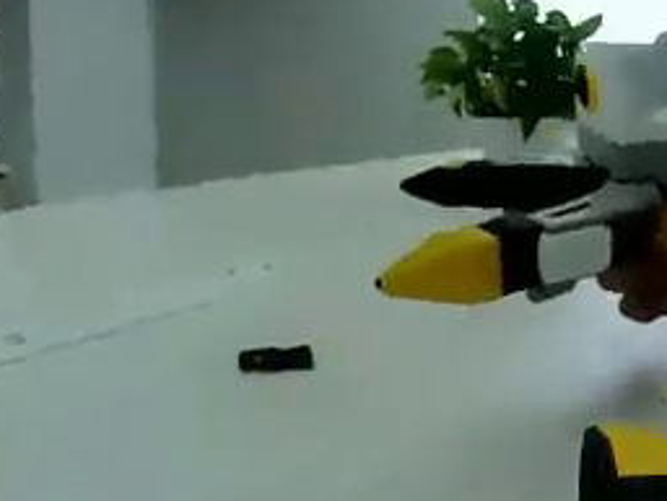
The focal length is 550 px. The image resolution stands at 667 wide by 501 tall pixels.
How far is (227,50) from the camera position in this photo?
3.04 m

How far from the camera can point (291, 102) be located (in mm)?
2859

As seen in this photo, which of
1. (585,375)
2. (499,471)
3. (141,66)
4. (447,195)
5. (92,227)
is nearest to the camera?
(499,471)

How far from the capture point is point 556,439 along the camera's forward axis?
224mm

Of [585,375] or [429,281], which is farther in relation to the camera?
[585,375]

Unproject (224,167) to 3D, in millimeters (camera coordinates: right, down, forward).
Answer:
(-653, -497, 3236)

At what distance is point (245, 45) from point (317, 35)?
509 millimetres

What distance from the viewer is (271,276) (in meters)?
0.48

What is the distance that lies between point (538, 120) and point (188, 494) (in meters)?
0.79

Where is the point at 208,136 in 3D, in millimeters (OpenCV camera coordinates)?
(-761, -698, 3265)

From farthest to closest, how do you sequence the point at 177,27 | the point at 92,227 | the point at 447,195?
the point at 177,27
the point at 92,227
the point at 447,195

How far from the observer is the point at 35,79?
6.901 feet

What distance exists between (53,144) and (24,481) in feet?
7.94

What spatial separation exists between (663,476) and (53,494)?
0.670ft

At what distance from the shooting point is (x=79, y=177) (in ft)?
7.80

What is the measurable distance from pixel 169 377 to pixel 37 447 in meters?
0.09

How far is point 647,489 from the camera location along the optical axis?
0.272 ft

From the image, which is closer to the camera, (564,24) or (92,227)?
(92,227)

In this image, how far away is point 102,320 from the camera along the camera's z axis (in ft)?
1.20

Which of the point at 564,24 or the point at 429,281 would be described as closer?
the point at 429,281

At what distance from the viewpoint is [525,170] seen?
0.32 meters

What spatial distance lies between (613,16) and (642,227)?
2.23 metres

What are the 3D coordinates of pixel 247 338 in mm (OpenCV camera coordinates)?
(-54, 57, 346)
